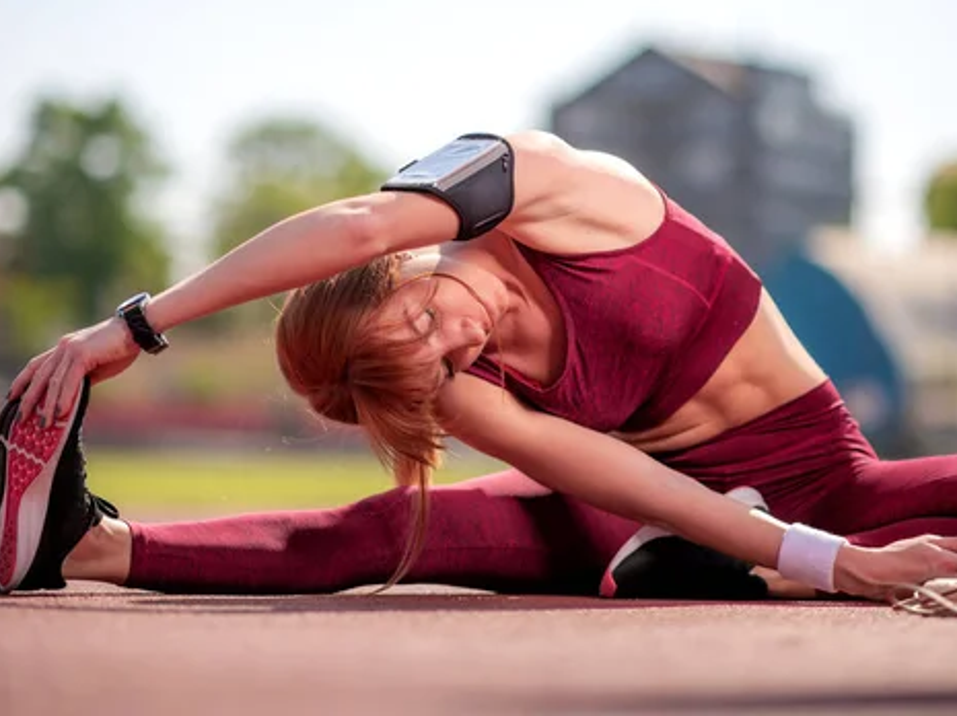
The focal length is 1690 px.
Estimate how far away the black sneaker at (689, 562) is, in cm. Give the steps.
Edges: (599, 588), (767, 586)
Real span across the line of sight ≈ 37.5 cm
Span in the image = √((767 − 599)² + (588 − 586)²) = 168 px
Depth = focal length × real span ÷ span in the image = 1690 × 37.5 ÷ 168 = 377.2 cm
